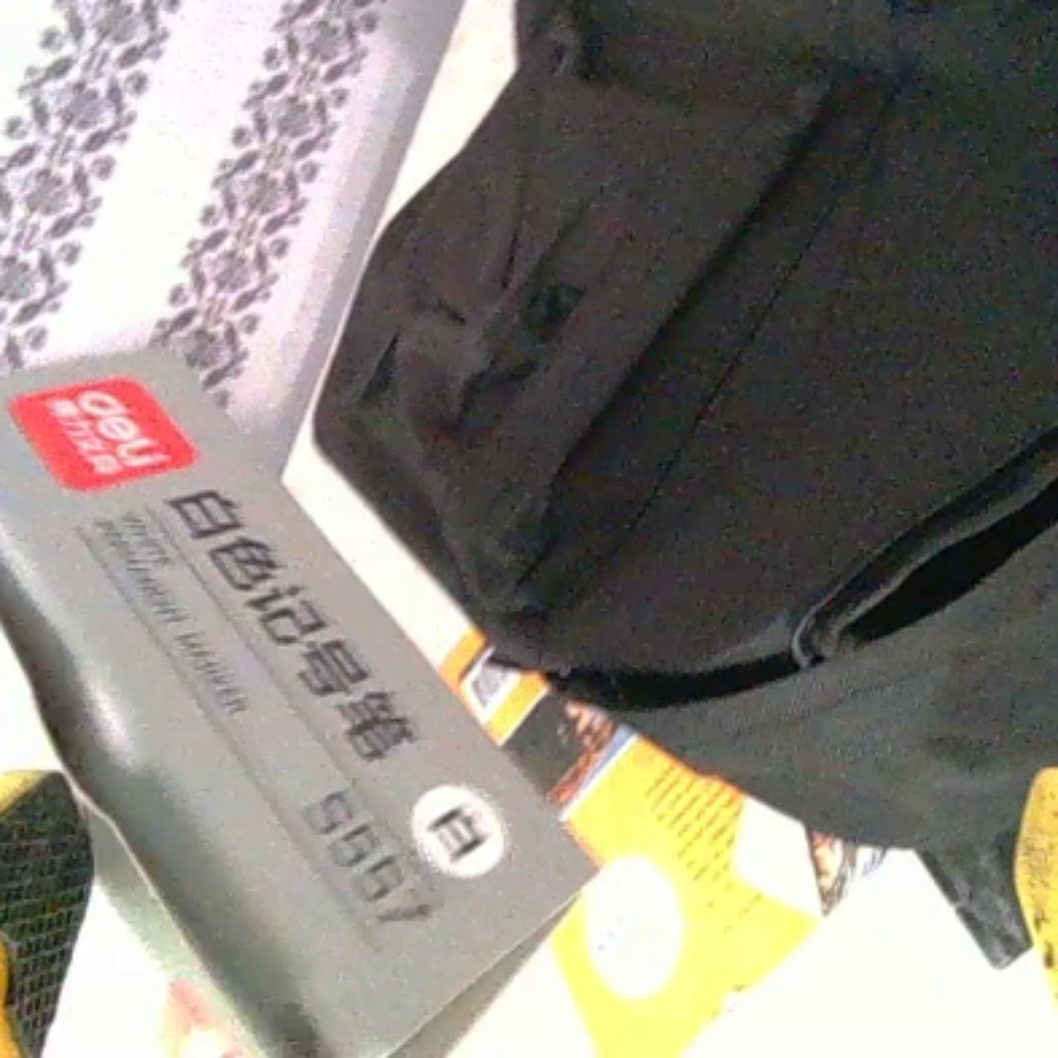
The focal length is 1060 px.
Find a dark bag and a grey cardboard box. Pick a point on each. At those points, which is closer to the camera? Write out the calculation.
Dark bag: at (843, 372), depth ≈ 32.2 cm
Grey cardboard box: at (351, 857), depth ≈ 9.3 cm
Comparison: 9.3 < 32.2
Closer: grey cardboard box
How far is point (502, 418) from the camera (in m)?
0.397
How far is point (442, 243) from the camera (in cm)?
46.1
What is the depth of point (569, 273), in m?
0.398
